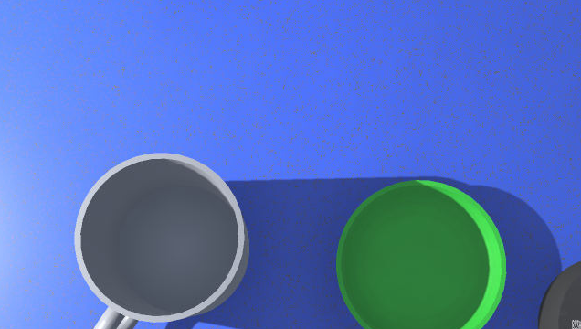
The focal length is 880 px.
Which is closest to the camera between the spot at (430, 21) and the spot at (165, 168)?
spot at (165, 168)
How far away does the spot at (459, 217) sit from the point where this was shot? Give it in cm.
54.6
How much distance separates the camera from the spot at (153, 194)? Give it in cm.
55.3
